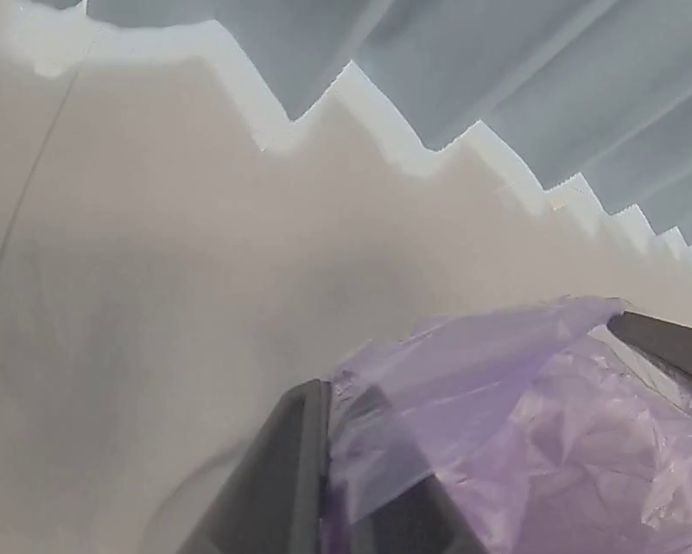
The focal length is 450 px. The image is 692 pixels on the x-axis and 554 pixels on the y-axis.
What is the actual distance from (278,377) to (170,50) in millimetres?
324

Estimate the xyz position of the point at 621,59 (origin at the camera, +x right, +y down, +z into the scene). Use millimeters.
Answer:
(329, -234, 432)

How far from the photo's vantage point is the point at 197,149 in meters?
0.372

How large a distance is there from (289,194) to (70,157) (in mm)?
196

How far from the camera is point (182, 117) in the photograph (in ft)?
1.223

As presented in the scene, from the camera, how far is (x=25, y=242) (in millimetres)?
273

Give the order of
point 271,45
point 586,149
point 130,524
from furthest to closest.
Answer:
point 586,149 → point 271,45 → point 130,524

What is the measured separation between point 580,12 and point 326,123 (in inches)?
11.07

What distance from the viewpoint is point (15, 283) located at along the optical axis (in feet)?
0.866

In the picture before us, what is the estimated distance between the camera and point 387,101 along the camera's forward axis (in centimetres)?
49.7

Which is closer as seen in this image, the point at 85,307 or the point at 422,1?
the point at 85,307

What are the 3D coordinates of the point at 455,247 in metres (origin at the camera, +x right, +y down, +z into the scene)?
(0.125, -0.031, 0.508)

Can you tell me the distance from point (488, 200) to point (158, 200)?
41.5 centimetres

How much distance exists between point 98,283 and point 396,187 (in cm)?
32.1

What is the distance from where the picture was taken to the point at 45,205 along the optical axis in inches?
11.30

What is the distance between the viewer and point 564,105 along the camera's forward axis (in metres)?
0.509

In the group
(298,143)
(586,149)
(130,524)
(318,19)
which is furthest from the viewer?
(586,149)

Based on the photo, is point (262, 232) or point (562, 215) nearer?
point (262, 232)

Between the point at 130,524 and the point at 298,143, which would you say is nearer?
the point at 130,524

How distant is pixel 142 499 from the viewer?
0.275m

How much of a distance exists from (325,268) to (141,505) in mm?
237

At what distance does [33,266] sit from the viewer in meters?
0.273

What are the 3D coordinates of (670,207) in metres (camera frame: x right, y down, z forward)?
(0.613, -0.096, 0.737)
